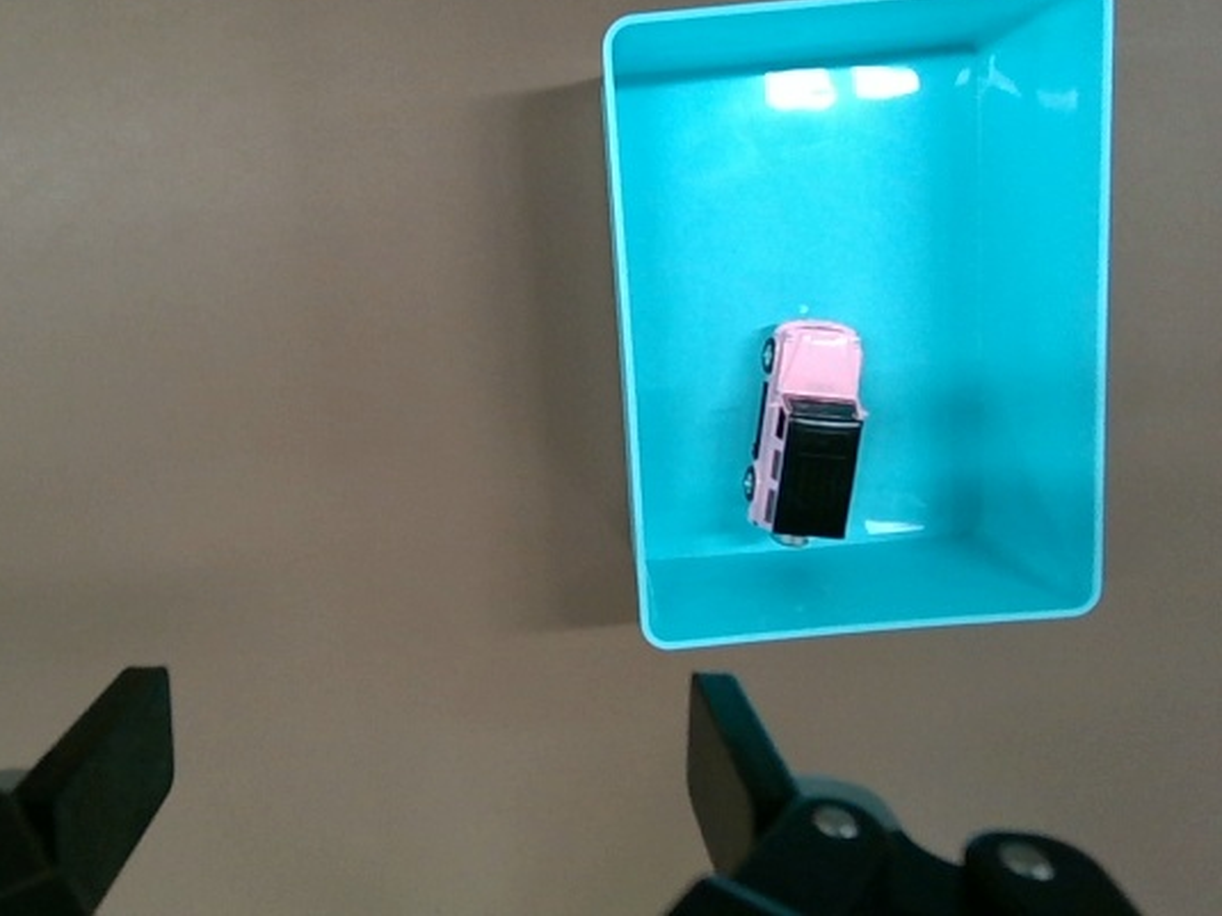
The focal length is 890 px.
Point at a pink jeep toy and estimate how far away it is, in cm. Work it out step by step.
Position in the image: (807, 435)
Edges: (759, 426), (856, 440)
Span in pixels = sqrt((856 - 759)**2 + (440 - 426)**2) = 98 px
True span ~ 5.4 cm
Distance from the camera = focal length * true span / span in pixels = 890 * 5.4 / 98 = 49.0 cm
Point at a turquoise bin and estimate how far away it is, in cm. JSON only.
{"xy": [885, 163], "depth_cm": 51.8}
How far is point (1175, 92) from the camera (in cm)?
51.0
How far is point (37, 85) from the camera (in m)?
0.519
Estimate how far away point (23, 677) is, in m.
0.575
